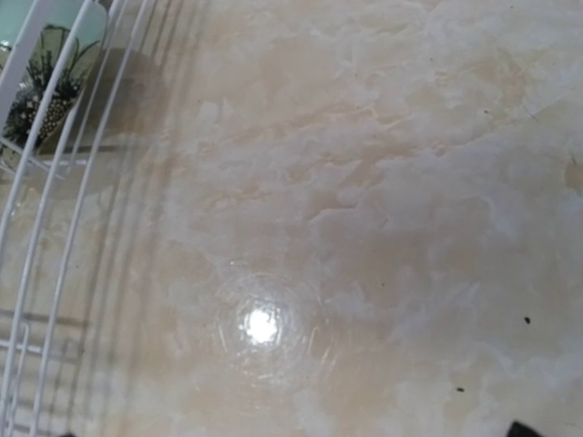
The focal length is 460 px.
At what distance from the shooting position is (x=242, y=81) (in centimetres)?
28.9

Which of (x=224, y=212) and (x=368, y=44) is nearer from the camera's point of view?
(x=224, y=212)

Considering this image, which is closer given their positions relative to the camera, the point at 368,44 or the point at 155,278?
the point at 155,278

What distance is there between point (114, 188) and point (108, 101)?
5.7cm

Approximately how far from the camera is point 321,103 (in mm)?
272

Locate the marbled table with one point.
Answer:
(364, 228)

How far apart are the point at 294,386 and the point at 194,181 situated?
0.422 feet

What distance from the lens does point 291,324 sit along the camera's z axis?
22.9cm

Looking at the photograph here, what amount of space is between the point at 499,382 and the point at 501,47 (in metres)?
0.198

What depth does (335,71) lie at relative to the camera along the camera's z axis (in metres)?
0.279

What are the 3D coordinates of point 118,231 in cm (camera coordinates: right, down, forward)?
(-10.0, 0.8, 26.6)

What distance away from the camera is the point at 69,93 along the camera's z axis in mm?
227

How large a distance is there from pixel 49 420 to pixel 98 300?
74 mm

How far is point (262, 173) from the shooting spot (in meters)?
0.262

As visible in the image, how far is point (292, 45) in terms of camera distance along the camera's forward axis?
0.292 meters

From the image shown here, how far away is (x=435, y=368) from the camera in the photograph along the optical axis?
0.687ft

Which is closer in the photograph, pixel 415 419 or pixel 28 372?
pixel 415 419

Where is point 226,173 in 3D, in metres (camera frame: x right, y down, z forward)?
(-0.035, -0.026, 0.267)
